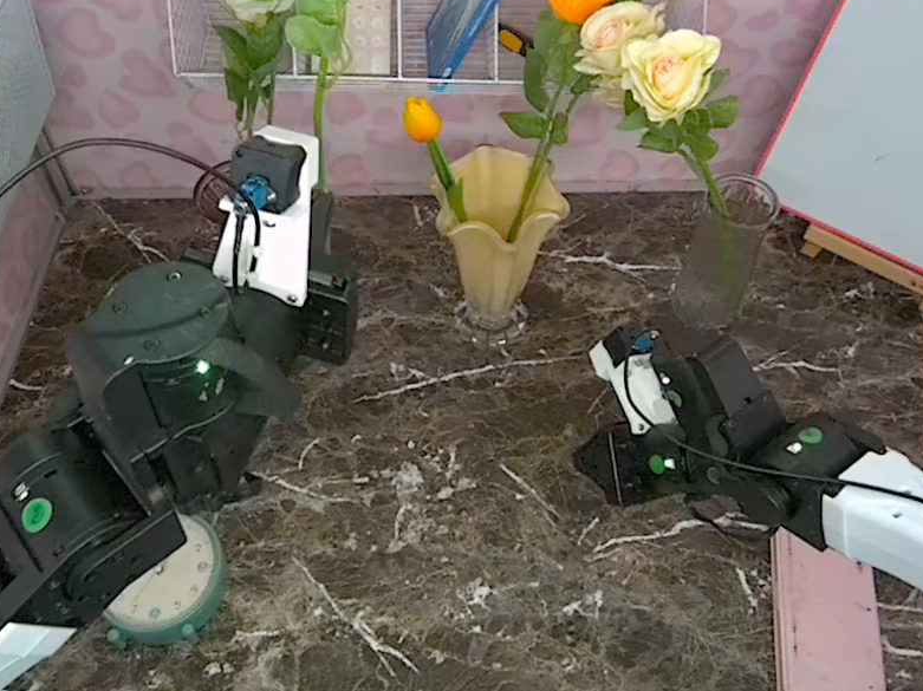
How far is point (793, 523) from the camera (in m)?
0.60
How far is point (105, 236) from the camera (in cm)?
119.8
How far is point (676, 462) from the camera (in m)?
0.70
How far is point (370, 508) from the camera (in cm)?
94.2
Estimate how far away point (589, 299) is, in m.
1.12
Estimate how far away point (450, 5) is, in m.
0.98
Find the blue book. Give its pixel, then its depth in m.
(467, 8), 0.912 m
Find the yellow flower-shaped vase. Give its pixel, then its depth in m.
(492, 262), 0.940 m
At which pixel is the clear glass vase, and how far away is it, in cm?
(739, 206), 100.2 cm
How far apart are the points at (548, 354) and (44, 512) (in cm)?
73.4
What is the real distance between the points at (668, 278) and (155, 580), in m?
0.69
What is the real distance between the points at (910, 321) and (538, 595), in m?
0.59
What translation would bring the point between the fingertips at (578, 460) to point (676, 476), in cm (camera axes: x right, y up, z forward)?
5.7, 1.6, -13.1
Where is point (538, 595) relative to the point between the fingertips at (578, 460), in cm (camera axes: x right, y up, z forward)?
-3.3, -14.4, 4.4
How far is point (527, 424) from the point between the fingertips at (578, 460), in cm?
16.7
